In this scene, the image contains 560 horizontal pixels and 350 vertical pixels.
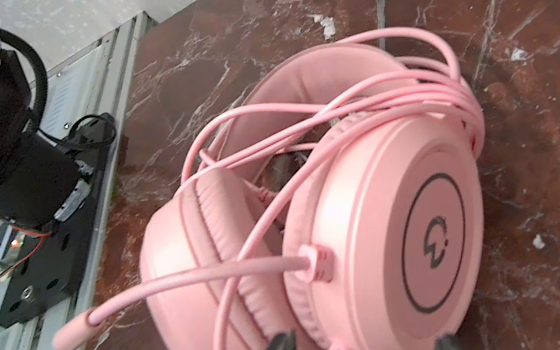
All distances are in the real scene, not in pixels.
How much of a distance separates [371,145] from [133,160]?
33.7cm

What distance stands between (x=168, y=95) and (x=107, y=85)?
0.140 meters

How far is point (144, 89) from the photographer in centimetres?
53.3

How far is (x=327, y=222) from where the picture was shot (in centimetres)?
16.6

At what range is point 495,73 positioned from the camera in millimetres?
275

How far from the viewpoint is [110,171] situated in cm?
47.0

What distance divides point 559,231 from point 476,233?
4.2 cm

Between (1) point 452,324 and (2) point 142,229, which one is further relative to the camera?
(2) point 142,229

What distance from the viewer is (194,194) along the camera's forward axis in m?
0.215

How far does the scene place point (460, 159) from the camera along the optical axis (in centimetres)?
19.5

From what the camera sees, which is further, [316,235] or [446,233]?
[446,233]

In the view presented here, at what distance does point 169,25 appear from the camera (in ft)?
1.990

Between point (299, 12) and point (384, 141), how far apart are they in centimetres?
31.8

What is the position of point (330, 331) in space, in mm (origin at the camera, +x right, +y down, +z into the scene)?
(20, 52, 176)

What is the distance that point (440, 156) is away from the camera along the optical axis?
0.183 metres

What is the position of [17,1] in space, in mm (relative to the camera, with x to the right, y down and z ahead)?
(-350, -227, 660)

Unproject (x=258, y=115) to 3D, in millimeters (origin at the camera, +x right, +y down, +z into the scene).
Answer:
(-13, -39, 315)

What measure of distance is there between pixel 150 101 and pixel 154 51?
3.99 inches

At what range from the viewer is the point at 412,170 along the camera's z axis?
0.550ft

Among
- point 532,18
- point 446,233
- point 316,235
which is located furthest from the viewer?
point 532,18

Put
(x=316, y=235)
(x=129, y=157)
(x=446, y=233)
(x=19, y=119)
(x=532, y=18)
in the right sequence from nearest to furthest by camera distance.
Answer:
(x=316, y=235)
(x=446, y=233)
(x=532, y=18)
(x=19, y=119)
(x=129, y=157)

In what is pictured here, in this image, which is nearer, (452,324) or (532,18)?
(452,324)

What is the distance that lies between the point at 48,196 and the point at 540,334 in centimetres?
36.8
